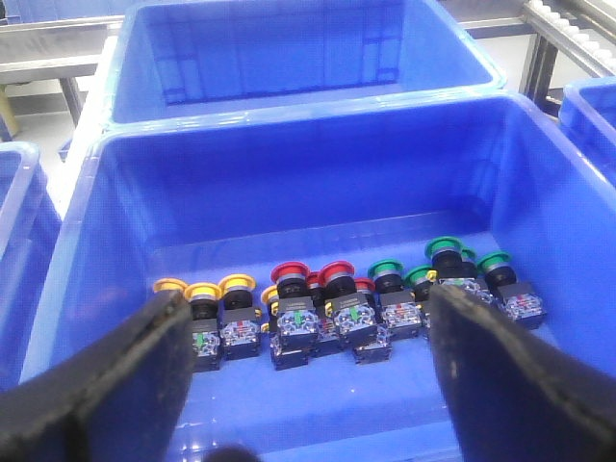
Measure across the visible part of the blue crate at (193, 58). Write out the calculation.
True size ≈ 42.8 cm
Opposite edges: (111, 67), (473, 43)
Size in the image = √((473 − 111)² + (67 − 43)²) = 363 px
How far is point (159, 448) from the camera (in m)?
0.10
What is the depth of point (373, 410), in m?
0.41
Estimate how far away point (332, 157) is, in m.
0.49
